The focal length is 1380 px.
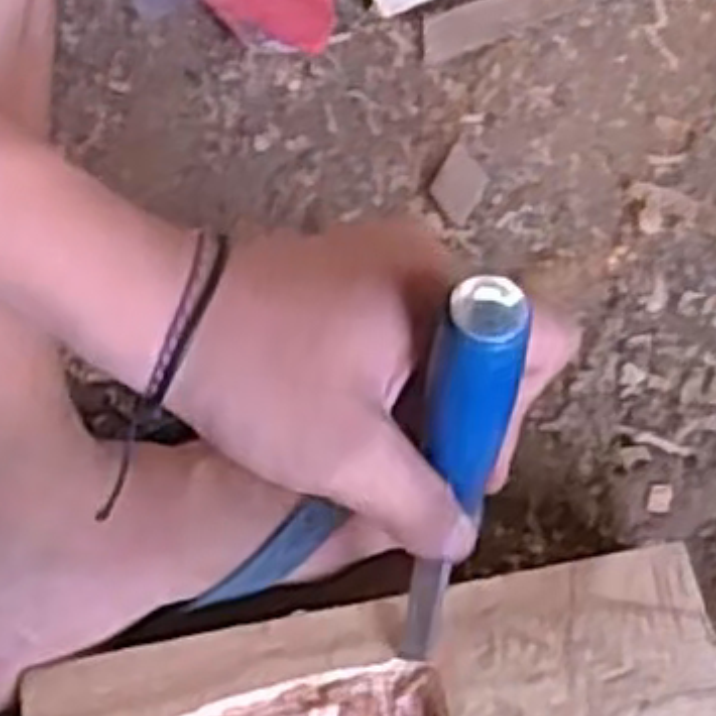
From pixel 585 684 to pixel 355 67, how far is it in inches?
12.91

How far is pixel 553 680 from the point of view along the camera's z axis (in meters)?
0.531

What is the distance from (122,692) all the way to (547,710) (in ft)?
0.527

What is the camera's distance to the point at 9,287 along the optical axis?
356 millimetres

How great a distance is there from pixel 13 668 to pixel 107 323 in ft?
0.727

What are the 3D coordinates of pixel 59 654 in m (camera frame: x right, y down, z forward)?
(-0.112, 0.111, 0.531)

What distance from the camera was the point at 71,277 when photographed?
0.352 m

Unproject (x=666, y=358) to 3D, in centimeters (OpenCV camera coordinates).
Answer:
(14.4, 0.0, 63.7)

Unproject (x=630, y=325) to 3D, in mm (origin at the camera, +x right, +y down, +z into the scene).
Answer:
(128, -15, 640)

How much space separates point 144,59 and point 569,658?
358 mm

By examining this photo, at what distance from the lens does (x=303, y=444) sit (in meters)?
0.358

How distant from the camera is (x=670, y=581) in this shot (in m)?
0.547

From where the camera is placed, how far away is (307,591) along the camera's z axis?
1.800 ft

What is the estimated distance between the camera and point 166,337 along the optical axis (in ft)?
1.182

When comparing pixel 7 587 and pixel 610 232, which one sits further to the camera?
pixel 610 232

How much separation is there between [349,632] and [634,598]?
4.45 inches

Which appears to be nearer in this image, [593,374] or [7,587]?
[7,587]

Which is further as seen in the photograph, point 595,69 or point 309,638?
point 595,69

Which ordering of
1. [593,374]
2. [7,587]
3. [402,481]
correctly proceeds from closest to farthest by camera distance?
[402,481], [7,587], [593,374]

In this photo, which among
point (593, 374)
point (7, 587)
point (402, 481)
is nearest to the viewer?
point (402, 481)

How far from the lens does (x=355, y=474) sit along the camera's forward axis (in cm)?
35.9

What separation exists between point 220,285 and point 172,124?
1.090 ft

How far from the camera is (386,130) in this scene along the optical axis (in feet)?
2.215
